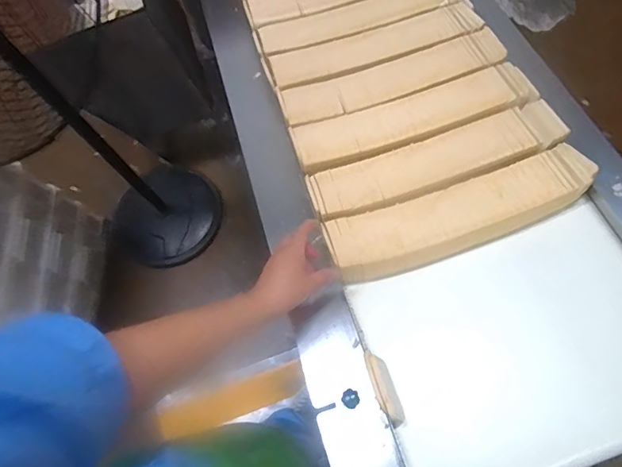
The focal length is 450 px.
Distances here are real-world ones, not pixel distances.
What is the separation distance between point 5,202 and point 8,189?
0.037 meters

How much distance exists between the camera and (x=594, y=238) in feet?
2.033

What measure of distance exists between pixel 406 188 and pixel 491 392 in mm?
301

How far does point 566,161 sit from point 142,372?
598 mm

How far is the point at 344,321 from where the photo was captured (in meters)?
0.600

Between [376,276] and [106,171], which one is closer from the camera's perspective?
[376,276]

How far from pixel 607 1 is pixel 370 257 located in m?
2.235

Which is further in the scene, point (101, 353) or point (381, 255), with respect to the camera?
point (381, 255)

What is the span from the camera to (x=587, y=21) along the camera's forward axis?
2.059m

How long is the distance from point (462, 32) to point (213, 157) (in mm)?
1236

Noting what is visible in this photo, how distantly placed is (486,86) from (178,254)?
1.330 meters

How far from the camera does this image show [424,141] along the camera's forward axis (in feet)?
2.186

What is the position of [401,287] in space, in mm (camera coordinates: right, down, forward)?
(137, 81, 667)

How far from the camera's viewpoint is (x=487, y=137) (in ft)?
2.122

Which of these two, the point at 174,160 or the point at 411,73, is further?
the point at 174,160

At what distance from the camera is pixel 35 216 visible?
129.0 centimetres

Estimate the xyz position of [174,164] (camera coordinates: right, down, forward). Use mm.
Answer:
(-535, -273, 1844)

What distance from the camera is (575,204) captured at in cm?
64.0

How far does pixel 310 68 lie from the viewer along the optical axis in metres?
0.774

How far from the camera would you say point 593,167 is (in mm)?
605

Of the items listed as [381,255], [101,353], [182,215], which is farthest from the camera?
[182,215]

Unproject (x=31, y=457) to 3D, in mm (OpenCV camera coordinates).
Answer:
(-153, 123, 263)

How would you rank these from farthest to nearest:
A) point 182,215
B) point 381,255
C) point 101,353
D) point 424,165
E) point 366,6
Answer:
point 182,215 > point 366,6 > point 424,165 > point 381,255 > point 101,353
